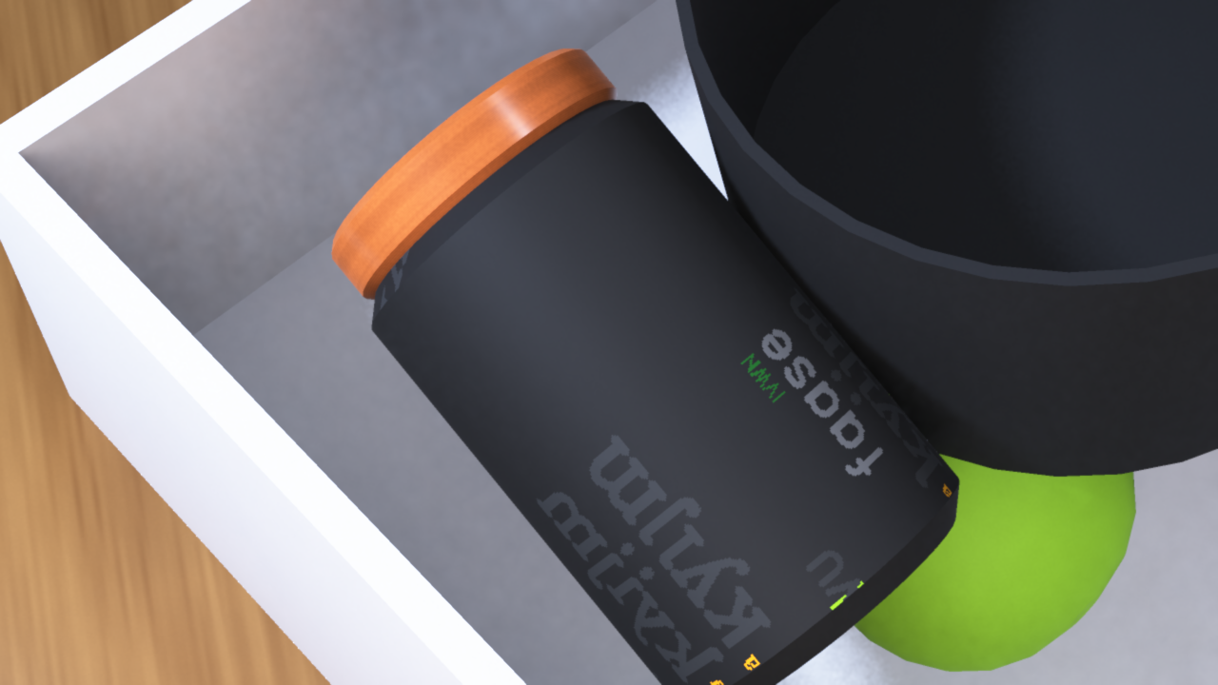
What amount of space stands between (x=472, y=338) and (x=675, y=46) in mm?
245

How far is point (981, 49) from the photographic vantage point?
50.9cm

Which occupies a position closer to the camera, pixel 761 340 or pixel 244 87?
pixel 761 340

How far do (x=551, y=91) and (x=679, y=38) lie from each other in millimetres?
223

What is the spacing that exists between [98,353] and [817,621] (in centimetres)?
19.7

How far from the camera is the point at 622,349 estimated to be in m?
0.40

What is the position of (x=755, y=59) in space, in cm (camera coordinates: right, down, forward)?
(3.7, -7.2, 49.7)

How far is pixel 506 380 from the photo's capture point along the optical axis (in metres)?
0.41

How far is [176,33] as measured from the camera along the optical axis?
475 millimetres

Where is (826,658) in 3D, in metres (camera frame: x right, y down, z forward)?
(0.058, 0.085, 0.523)

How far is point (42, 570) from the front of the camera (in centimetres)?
53.3

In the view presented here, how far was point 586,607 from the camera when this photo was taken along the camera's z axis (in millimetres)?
528

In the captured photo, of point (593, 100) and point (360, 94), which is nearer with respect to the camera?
point (593, 100)

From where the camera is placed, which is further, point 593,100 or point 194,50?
point 194,50

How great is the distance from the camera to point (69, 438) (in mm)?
554

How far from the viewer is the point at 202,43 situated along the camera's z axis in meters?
0.48

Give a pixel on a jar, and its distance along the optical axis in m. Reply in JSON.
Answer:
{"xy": [644, 378], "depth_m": 0.398}

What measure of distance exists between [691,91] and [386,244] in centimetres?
22.5
